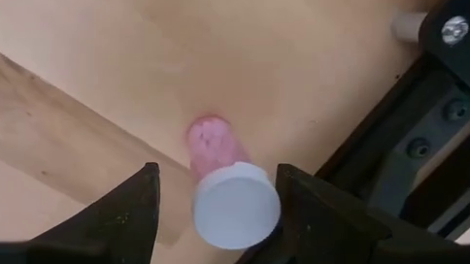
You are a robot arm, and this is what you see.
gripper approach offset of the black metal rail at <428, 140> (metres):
0.02
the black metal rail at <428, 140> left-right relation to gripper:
right
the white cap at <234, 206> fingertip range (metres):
0.02
